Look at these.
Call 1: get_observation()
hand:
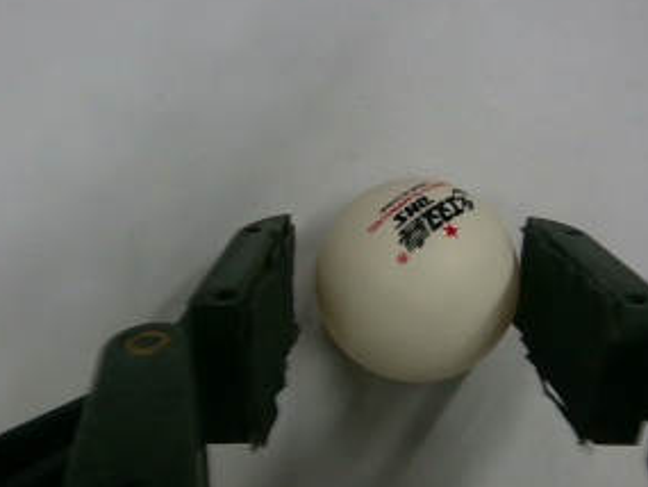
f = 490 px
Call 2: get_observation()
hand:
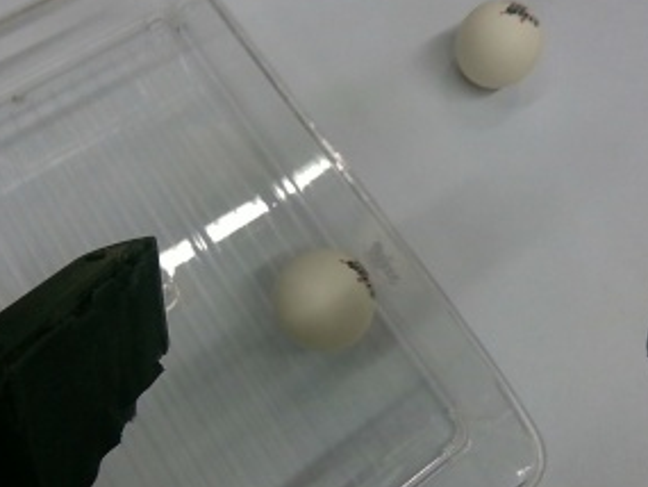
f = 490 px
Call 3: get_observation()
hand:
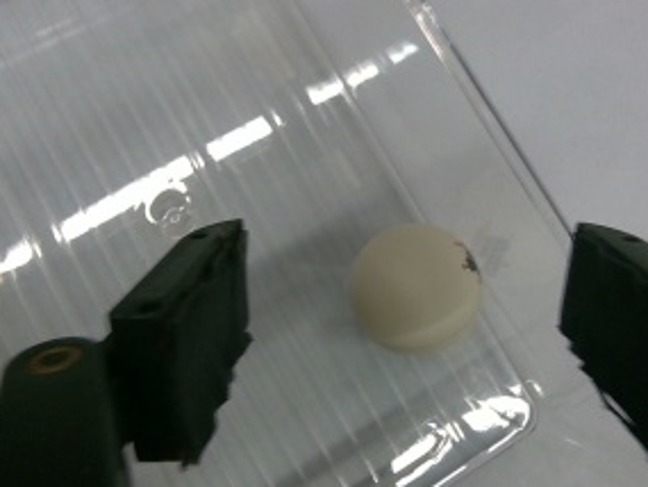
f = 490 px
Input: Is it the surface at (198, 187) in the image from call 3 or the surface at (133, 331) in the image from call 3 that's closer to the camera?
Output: The surface at (133, 331) in the image from call 3.
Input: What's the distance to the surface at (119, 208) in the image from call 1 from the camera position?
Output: 12.0 cm.
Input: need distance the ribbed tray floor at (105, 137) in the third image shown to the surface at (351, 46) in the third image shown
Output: 9.4 cm.
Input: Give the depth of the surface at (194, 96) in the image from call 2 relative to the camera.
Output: 24.1 cm.
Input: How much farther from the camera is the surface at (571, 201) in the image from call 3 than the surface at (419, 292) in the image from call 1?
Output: 9.4 cm.
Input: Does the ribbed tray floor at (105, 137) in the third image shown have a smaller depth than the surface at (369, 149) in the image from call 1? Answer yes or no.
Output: No.
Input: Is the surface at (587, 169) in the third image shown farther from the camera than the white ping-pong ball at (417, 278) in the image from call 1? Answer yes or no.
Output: Yes.
